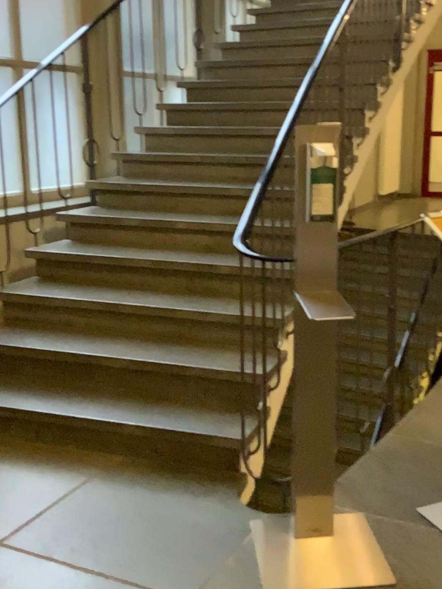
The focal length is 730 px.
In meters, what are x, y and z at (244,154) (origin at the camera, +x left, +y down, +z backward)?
(-0.15, -0.88, -4.56)

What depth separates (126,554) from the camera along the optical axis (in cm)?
239

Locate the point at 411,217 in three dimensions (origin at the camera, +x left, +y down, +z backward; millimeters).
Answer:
(-885, -359, -3344)

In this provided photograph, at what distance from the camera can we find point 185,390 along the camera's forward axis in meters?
3.24

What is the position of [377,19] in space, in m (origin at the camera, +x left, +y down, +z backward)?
(-0.99, -1.76, -4.54)

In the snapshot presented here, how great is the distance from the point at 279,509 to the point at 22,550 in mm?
904

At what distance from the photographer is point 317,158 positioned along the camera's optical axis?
2157 mm

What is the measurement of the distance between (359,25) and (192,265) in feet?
6.50

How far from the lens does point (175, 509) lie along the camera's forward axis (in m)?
2.66

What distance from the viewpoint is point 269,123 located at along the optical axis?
4684 millimetres

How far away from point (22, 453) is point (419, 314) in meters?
1.87

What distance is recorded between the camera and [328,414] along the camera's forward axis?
7.76ft

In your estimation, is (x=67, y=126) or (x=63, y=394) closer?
(x=63, y=394)

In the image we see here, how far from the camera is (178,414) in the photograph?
3.10 meters

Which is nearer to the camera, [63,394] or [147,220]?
[63,394]

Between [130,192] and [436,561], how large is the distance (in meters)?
2.98

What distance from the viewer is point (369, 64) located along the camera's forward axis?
4.53 m

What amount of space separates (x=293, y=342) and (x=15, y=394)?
1556 millimetres

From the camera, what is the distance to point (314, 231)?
221 centimetres

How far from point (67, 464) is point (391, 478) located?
1275 millimetres
